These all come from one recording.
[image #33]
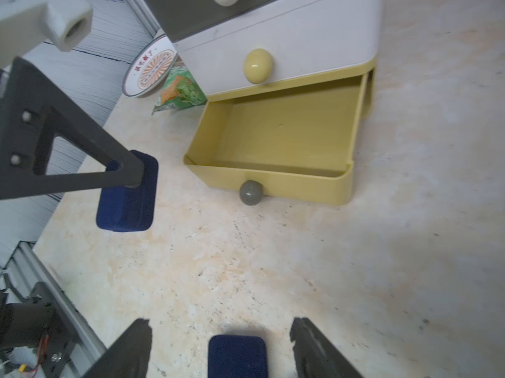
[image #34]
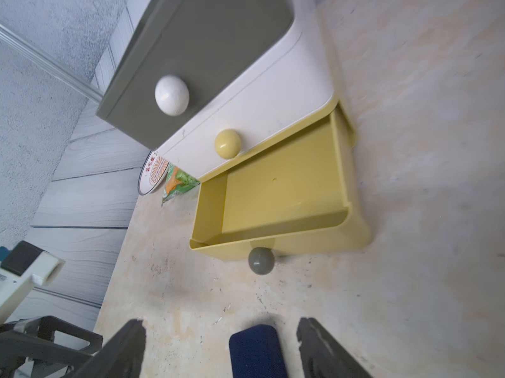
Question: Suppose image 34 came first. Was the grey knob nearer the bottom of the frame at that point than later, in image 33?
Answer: yes

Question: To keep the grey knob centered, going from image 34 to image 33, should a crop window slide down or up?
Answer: up

